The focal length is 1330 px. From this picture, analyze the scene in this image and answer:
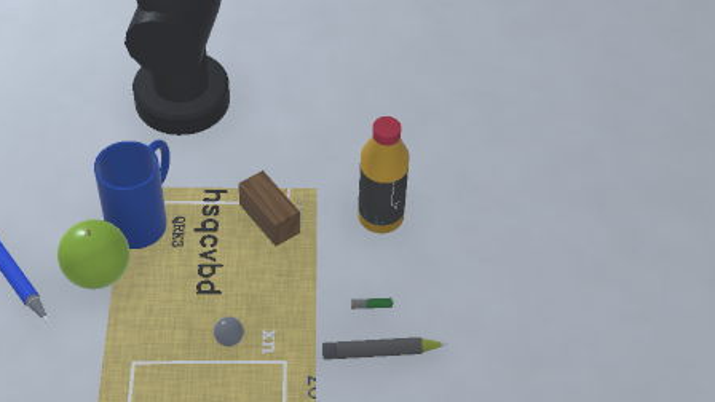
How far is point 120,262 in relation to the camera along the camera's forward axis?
1.409 metres

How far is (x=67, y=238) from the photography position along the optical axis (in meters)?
1.404

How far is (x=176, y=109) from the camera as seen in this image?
1557mm

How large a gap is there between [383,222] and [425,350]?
165mm

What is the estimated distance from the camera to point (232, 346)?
1.401 metres

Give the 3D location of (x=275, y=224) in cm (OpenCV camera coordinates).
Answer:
(-8.9, 2.5, 145.2)

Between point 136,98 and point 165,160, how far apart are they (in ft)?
0.393

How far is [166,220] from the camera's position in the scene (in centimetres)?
149.9

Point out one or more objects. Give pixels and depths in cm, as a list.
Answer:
- mug (138,203): 141.5 cm
- ball (229,331): 137.9 cm
- bottle (383,177): 141.9 cm

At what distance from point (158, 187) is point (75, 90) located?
0.842 ft

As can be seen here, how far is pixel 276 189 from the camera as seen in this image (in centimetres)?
148.2

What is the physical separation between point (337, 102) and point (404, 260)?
246 mm

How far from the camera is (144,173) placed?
1.468 meters

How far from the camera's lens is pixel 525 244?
1.494 metres

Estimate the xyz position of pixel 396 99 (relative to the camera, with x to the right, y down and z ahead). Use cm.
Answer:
(4.8, -12.4, 162.4)
